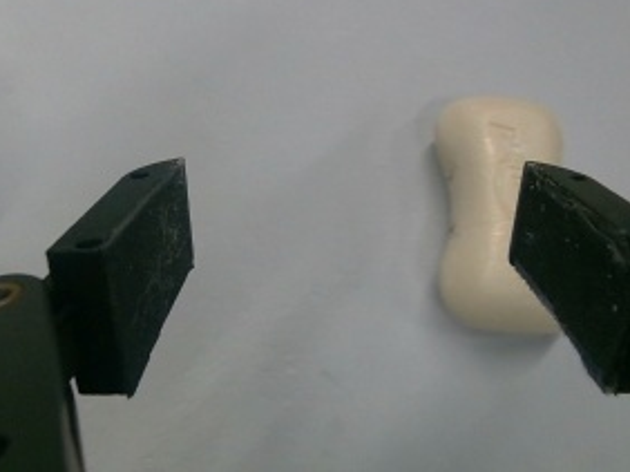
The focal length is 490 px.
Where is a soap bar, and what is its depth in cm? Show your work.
Position in the image: (497, 130)
Opposite edges: (499, 99), (499, 329)
Apparent size = 329 − 99 = 230 px
Physical size ≈ 8.8 cm
Depth = focal length × physical size / apparent size = 490 × 8.8 / 230 = 18.7 cm
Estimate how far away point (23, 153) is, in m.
0.201
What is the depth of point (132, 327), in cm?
7.9
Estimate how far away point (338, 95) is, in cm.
22.2
